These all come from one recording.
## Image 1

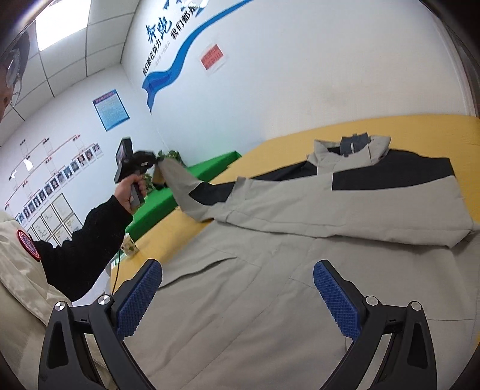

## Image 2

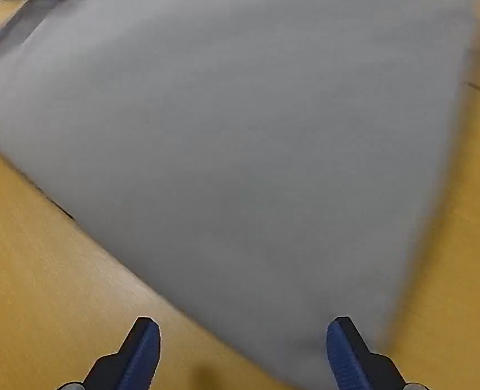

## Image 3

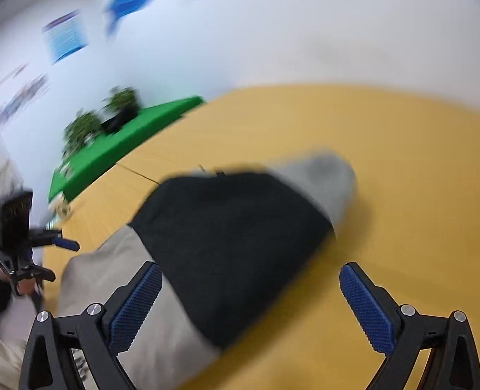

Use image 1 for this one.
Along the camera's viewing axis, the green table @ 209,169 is 1425 mm out.
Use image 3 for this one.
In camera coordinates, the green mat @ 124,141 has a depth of 1145 mm.
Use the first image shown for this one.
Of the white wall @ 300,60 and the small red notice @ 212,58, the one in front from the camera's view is the white wall.
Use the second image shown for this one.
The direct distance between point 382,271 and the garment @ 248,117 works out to 112 mm.
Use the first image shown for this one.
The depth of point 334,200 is 304 mm.
